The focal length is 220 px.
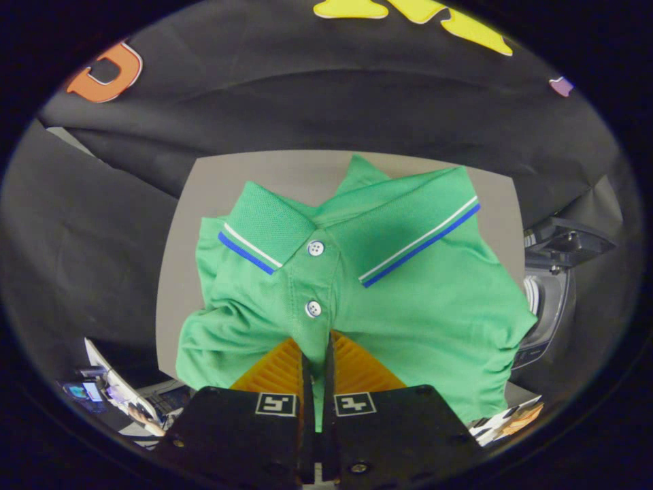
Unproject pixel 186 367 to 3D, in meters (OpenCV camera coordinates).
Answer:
(-0.106, 0.106, 0.113)

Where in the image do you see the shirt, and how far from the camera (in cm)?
(356, 286), 13.8 cm

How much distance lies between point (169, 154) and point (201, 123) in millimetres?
244

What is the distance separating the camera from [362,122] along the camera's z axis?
0.479 meters

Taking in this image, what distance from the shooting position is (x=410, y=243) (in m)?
0.133

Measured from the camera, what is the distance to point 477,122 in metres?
0.384

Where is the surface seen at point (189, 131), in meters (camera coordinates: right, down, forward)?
(-0.403, -0.392, 0.464)

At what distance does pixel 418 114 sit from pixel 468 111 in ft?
0.467

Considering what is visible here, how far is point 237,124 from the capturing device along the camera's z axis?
47.4 centimetres

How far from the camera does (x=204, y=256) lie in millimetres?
149

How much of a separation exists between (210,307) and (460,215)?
0.190 m

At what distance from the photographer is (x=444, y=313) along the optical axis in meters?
0.128

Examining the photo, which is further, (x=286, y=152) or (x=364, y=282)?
(x=286, y=152)

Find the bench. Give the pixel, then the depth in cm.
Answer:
[260, 176], 17.7 cm

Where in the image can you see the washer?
(549, 299)

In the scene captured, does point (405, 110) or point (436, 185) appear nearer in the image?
point (436, 185)

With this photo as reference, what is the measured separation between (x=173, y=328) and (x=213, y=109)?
1.859ft

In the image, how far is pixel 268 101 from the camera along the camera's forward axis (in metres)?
0.397

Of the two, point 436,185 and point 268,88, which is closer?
point 436,185

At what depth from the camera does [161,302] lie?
14.7 centimetres
